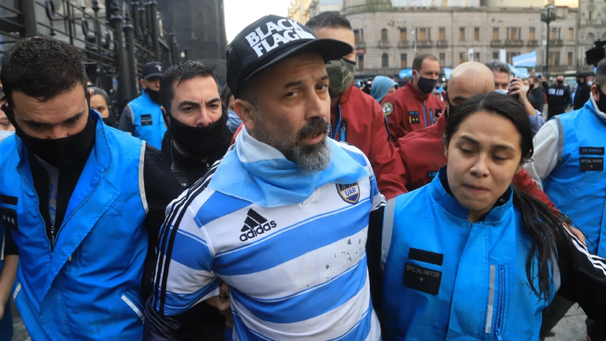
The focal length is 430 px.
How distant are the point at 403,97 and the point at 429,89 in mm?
288

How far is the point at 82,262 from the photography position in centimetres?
176

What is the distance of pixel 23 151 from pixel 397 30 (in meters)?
59.1

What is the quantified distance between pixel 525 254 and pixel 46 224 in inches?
75.4

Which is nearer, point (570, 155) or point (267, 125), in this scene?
point (267, 125)

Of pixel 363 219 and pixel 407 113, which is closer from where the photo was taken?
pixel 363 219

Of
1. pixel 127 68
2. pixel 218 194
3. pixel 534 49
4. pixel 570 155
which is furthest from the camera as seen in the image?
pixel 534 49

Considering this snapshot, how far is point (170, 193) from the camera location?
192 centimetres

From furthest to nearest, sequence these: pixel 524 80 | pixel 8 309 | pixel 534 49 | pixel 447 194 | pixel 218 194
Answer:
pixel 534 49 → pixel 524 80 → pixel 8 309 → pixel 447 194 → pixel 218 194

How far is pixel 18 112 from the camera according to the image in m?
1.76

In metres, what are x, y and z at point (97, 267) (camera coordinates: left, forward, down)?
(0.83, 1.76, 0.39)

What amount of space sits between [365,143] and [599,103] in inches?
66.8

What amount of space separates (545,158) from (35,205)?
295 centimetres

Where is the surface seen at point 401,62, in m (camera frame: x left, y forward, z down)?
(-13.10, 57.53, -14.32)

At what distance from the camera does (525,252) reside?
1.68m

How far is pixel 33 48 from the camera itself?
1.75m

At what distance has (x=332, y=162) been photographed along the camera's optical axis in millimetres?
1635

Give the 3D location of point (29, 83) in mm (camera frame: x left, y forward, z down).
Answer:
(1072, 1699, -340)

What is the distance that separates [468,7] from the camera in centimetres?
5722

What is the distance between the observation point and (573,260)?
1688 mm

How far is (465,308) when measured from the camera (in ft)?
5.40

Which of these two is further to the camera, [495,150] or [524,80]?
[524,80]

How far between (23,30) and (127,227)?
3.90m
